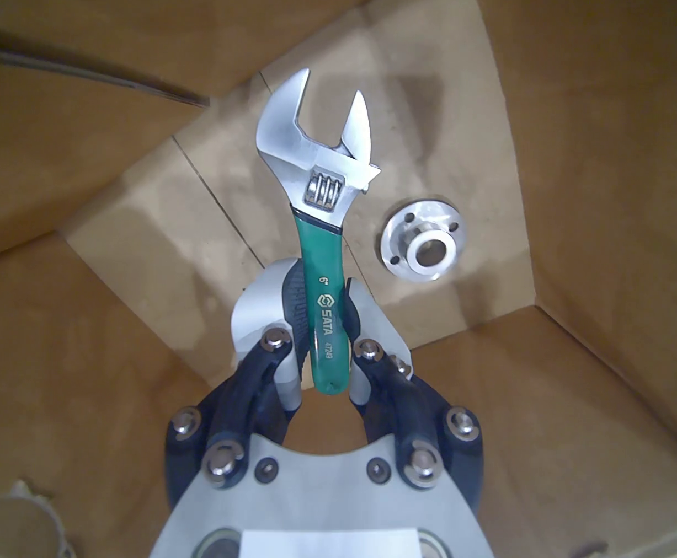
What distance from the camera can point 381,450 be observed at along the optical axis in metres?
0.063

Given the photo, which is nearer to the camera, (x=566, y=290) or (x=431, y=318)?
(x=566, y=290)

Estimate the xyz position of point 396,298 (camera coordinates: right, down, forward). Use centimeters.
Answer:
(4.5, 1.5, 20.8)

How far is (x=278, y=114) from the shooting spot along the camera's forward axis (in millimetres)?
91

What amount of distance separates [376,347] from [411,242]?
8.9 centimetres

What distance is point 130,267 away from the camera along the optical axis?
0.615 feet

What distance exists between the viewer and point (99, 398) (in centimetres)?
15.2

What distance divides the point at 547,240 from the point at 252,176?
0.632ft

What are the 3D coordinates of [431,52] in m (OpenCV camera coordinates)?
(0.050, -0.122, 0.138)

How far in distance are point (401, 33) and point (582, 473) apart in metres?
0.242

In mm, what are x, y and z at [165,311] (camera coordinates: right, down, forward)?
(-142, 27, 205)

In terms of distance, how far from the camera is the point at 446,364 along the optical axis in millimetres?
205

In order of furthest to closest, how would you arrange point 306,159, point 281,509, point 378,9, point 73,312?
1. point 73,312
2. point 378,9
3. point 306,159
4. point 281,509

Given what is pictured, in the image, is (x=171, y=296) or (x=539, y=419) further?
(x=171, y=296)

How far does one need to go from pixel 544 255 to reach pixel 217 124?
225 millimetres

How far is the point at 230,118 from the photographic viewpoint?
148mm

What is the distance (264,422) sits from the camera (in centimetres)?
7.5

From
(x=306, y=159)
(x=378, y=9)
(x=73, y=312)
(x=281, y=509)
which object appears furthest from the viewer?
(x=73, y=312)

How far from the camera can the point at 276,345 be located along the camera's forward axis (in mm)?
84

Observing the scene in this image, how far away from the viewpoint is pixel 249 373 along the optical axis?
0.078 m

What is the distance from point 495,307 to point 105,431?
28.8cm

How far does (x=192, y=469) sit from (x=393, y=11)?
8.13 inches
